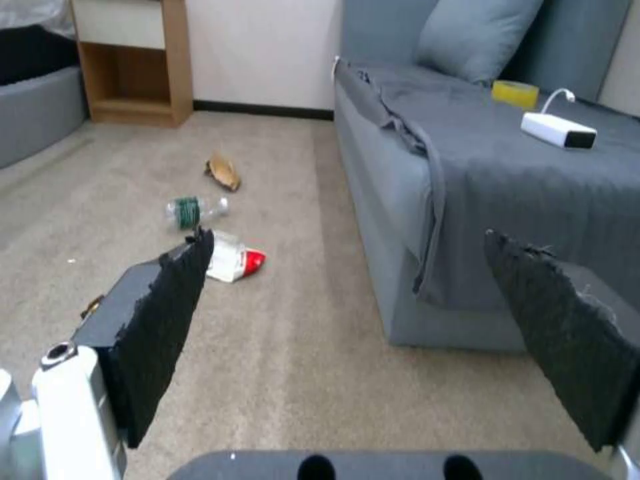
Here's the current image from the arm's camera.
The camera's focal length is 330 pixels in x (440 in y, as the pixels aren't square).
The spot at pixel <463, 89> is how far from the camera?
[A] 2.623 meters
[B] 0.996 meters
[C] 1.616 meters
B
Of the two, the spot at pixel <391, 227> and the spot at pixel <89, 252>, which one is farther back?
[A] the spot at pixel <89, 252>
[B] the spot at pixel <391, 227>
A
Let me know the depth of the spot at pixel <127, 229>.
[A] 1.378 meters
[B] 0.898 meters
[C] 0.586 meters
B
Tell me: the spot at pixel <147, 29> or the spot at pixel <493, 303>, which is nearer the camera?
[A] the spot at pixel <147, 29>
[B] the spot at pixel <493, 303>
B
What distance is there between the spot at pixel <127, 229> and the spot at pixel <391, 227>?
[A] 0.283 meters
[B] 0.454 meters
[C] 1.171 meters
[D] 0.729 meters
D
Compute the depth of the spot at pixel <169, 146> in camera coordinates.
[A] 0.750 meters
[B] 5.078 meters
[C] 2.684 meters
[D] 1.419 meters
D
